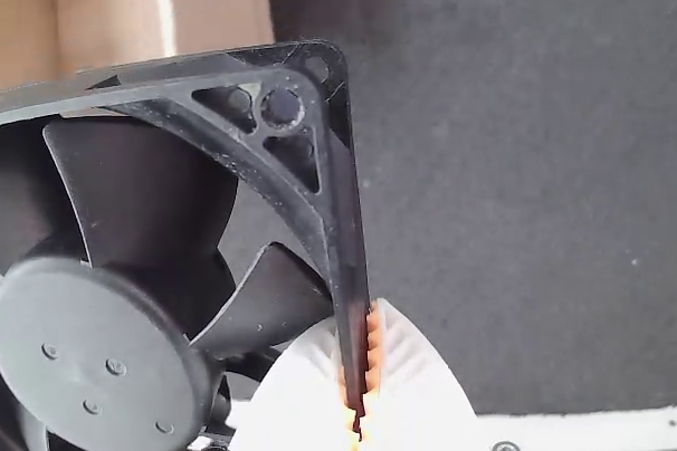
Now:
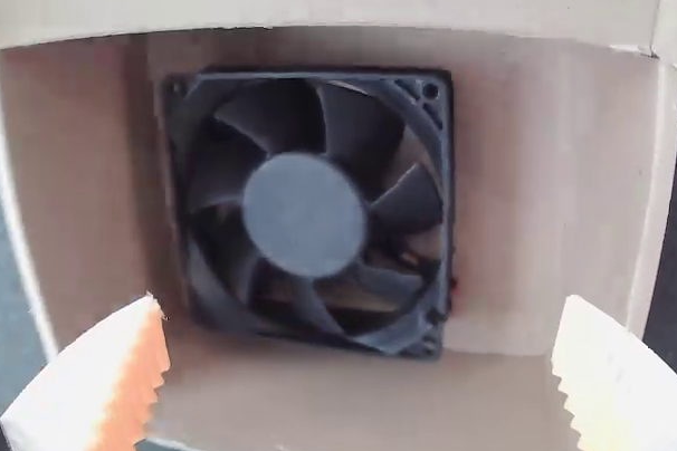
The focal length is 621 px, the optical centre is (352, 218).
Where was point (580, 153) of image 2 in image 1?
out of view
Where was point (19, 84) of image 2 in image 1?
out of view
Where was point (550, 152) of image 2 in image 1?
out of view
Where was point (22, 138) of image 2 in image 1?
out of view
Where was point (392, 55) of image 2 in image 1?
out of view
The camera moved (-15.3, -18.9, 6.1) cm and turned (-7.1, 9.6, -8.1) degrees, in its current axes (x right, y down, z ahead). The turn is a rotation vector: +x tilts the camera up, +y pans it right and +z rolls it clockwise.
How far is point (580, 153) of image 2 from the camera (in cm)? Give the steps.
In image 1: out of view, so can't triangulate
Estimated depth: about 19.8 cm
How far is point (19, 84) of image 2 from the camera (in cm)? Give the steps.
In image 1: out of view, so can't triangulate
Estimated depth: about 15.3 cm
